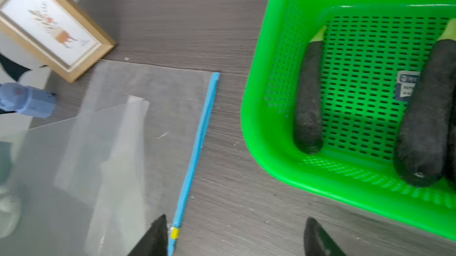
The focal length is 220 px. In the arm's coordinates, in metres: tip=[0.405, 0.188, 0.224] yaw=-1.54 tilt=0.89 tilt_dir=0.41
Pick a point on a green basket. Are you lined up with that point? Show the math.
Green basket: at (279, 45)
Going straight down, the gripper lands at: (310, 202)
Error right in the image ≈ -0.005 m
Error up in the image ≈ 0.156 m
Image right, in the arm's axes = (cos(yaw), sin(yaw)) = (cos(-1.54), sin(-1.54)) = (0.031, -1.000)
Image up, in the arm's axes = (-sin(yaw), cos(yaw)) = (1.000, 0.031)
Move = error right × image right + error up × image up = -0.005 × (0.031, -1.000) + 0.156 × (1.000, 0.031) = (0.156, 0.010) m
New position = tip + move = (0.405, 0.188) + (0.156, 0.010) = (0.561, 0.198) m
Distance to move = √(0.156² + 0.010²) = 0.156 m
Lined up (within 0.02 m)? 0.156 ≥ 0.02, so no
